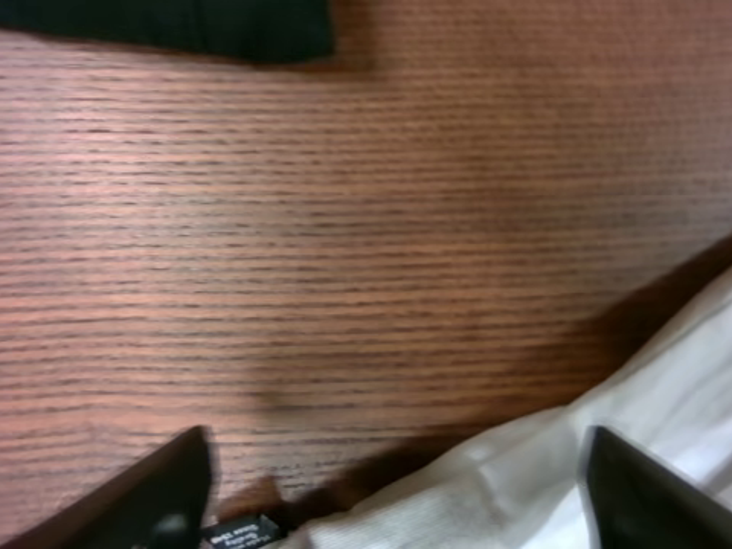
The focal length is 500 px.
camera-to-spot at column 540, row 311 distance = 112 millimeters
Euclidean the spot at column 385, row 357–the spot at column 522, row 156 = 55 millimeters
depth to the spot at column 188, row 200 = 110 millimeters
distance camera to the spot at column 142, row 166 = 110 millimeters
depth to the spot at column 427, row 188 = 109 millimeters
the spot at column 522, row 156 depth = 108 millimeters
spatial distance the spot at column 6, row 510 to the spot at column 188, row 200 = 85 millimeters
